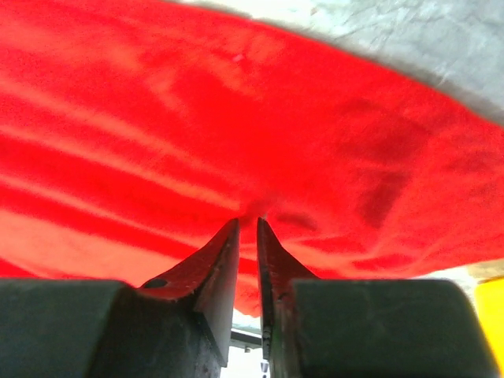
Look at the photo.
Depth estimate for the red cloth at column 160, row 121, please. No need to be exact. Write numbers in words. four inches
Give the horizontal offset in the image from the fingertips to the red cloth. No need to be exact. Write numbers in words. one inch left
